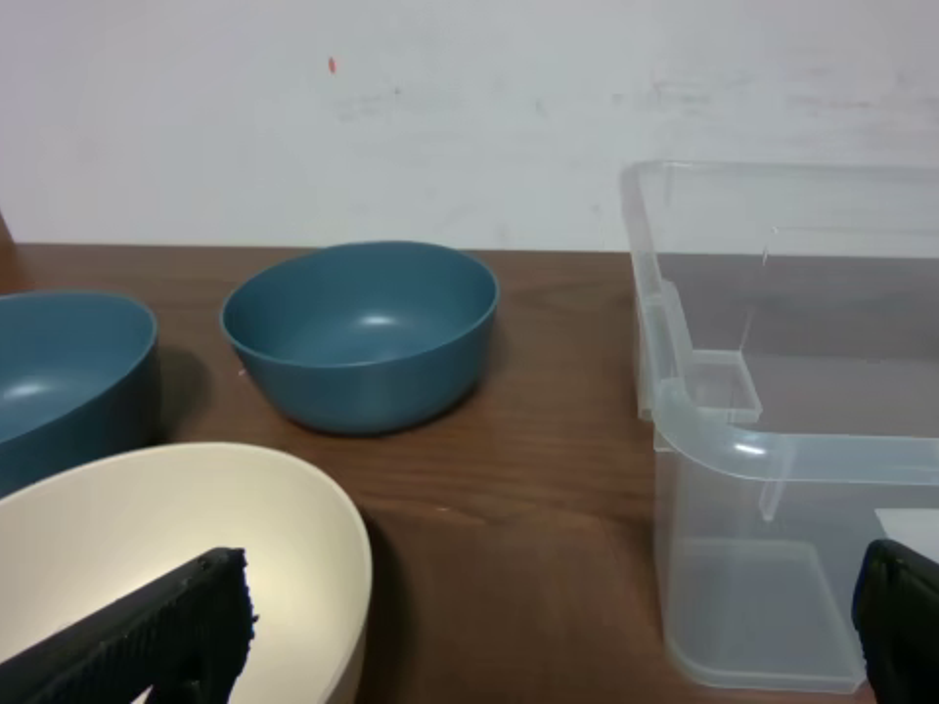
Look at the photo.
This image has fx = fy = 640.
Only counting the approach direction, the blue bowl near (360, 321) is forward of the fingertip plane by 36.0 centimetres.
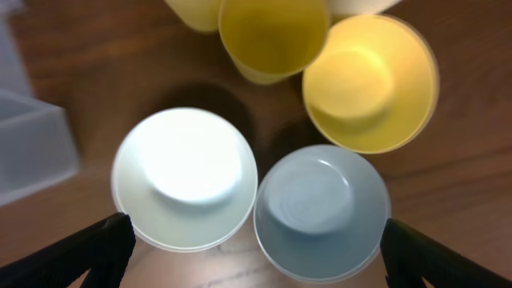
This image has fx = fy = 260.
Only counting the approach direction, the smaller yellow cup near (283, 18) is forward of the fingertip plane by 14.5 centimetres.
